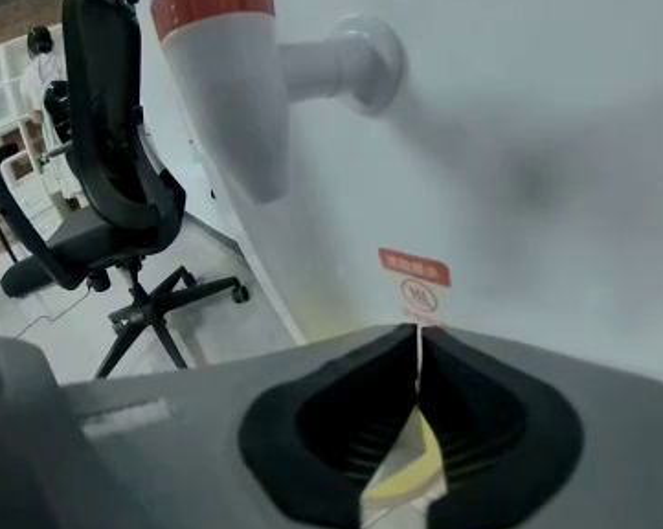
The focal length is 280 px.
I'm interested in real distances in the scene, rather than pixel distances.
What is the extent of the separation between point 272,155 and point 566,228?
0.239 ft

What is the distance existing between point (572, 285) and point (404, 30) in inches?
3.38

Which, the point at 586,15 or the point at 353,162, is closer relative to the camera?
the point at 586,15

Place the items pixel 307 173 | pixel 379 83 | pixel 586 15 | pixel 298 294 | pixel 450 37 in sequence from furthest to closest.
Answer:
1. pixel 298 294
2. pixel 307 173
3. pixel 379 83
4. pixel 450 37
5. pixel 586 15

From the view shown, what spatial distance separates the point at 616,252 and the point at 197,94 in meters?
0.101

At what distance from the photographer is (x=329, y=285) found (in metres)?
0.157

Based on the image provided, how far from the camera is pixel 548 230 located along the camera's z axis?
57 mm

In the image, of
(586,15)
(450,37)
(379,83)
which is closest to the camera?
(586,15)

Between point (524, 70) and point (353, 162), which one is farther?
point (353, 162)

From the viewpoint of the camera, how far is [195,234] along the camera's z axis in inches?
72.24

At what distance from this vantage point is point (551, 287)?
0.217 feet

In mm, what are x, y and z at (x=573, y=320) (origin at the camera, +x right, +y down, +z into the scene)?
(71, 22, 66)

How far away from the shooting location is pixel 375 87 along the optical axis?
0.070m

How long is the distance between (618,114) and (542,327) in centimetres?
7.1

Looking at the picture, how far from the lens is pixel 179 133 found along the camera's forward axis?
1.845 metres

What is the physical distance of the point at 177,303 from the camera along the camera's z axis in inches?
41.17

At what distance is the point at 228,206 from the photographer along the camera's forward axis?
0.441ft

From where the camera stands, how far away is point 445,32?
46 millimetres

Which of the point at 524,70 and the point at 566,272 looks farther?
the point at 566,272

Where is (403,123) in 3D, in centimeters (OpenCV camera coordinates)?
(2.0, -4.1, 7.2)

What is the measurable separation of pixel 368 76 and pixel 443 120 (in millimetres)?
26

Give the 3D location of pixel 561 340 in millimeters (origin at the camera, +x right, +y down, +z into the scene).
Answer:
(73, 30, 74)
